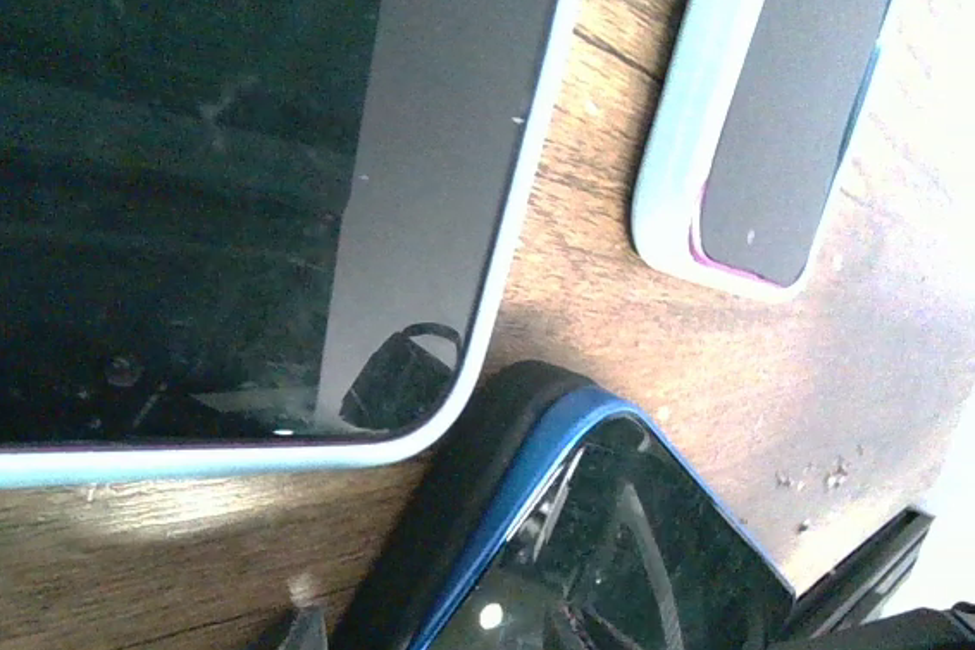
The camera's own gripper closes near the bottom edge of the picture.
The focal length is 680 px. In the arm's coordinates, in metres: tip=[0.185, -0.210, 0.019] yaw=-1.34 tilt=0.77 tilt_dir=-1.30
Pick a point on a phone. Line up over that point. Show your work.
Phone: at (774, 56)
Where the gripper would land: (433, 643)
Offset right in the picture ≈ 0.085 m
Offset up in the picture ≈ 0.078 m
Picture right, in the arm's axes = (cos(yaw), sin(yaw)) = (cos(-1.34), sin(-1.34)) = (0.229, -0.973)
Picture up, in the arm's axes = (-sin(yaw), cos(yaw)) = (0.973, 0.229)
Move = offset right * picture right + offset up * picture up = 0.085 * (0.229, -0.973) + 0.078 * (0.973, 0.229) = (0.095, -0.065) m
Goal = tip + move = (0.185, -0.210) + (0.095, -0.065) = (0.280, -0.275) m
Distance to move = sqrt(0.095^2 + (-0.065)^2) = 0.115 m
Already lined up (within 0.02 m)? 0.115 >= 0.02, so no
